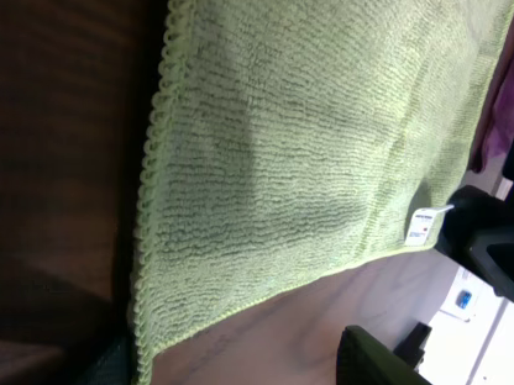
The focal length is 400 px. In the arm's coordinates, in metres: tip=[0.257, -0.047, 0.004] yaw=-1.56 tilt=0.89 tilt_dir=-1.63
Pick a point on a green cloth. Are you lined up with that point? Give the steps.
Green cloth: at (318, 103)
Going straight down, the gripper lands at: (179, 313)
Offset right in the picture ≈ 0.063 m
Offset up in the picture ≈ 0.042 m
Picture right, in the arm's axes = (cos(yaw), sin(yaw)) = (cos(-1.56), sin(-1.56)) = (0.011, -1.000)
Picture up, in the arm's axes = (-sin(yaw), cos(yaw)) = (1.000, 0.011)
Move = offset right × picture right + offset up × picture up = 0.063 × (0.011, -1.000) + 0.042 × (1.000, 0.011) = (0.043, -0.063) m
New position = tip + move = (0.257, -0.047) + (0.043, -0.063) = (0.300, -0.110) m
Distance to move = √(0.043² + (-0.063)²) = 0.076 m
Lined up (within 0.02 m)? 0.076 ≥ 0.02, so no
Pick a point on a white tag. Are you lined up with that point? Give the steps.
White tag: at (424, 215)
Going straight down, the gripper lands at: (179, 313)
Offset right in the picture ≈ 0.219 m
Offset up in the picture ≈ -0.066 m, ignoring height (the point only appears above the landing spot because of the viewpoint)
Picture right, in the arm's axes = (cos(yaw), sin(yaw)) = (cos(-1.56), sin(-1.56)) = (0.011, -1.000)
Picture up, in the arm's axes = (-sin(yaw), cos(yaw)) = (1.000, 0.011)
Move = offset right × picture right + offset up × picture up = 0.219 × (0.011, -1.000) + (-0.066) × (1.000, 0.011) = (-0.064, -0.220) m
New position = tip + move = (0.257, -0.047) + (-0.064, -0.220) = (0.193, -0.267) m
Distance to move = √((-0.064)² + (-0.220)²) = 0.229 m
Lined up (within 0.02 m)? 0.229 ≥ 0.02, so no
